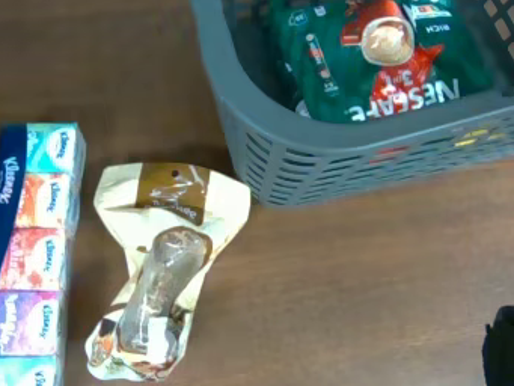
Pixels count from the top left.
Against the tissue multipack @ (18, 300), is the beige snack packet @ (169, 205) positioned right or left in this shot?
right
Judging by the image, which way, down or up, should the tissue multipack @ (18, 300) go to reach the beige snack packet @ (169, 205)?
up
